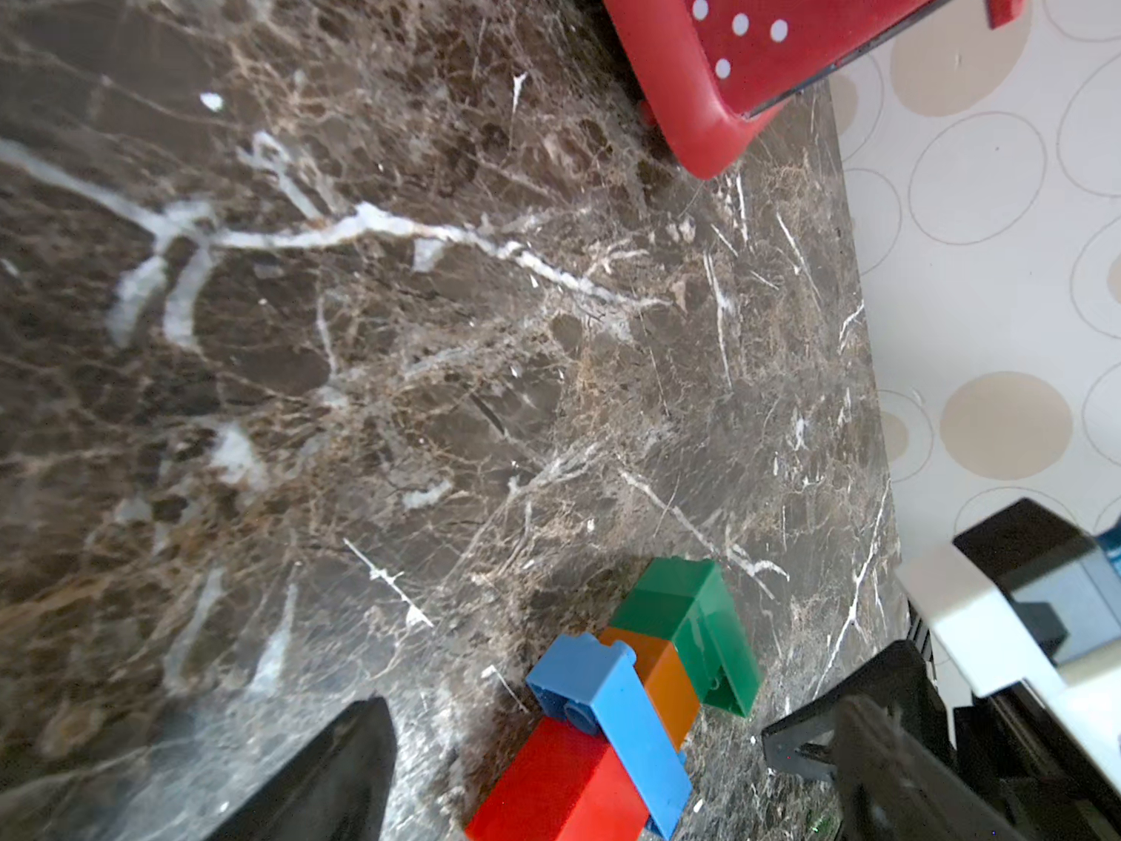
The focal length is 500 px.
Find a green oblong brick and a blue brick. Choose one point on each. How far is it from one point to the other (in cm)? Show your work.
Green oblong brick: pixel (676, 606), depth ≈ 18.9 cm
Blue brick: pixel (587, 687), depth ≈ 15.2 cm
Offset in the image plane ≈ 3.4 cm
Depth offset = 18.9 - 15.2 = 3.7 cm
Distance = √(offset in the image plane² + depth offset²) = √(3.4² + 3.7²) = 5.0 cm
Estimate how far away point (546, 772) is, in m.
0.152
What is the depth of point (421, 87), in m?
0.155
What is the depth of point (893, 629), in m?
0.494
